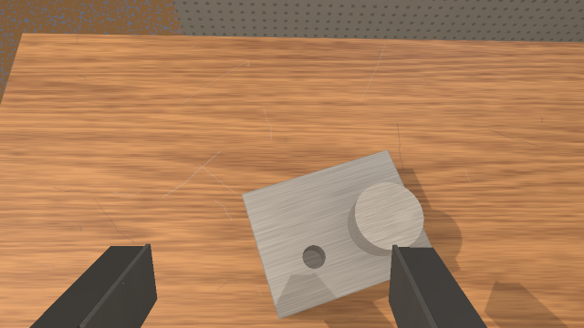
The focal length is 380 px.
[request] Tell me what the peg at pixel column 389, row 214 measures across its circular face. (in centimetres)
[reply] 3
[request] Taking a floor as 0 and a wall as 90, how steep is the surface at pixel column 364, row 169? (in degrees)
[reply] 0
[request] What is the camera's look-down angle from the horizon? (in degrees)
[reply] 69
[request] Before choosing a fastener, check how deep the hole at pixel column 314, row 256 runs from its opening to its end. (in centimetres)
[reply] 2
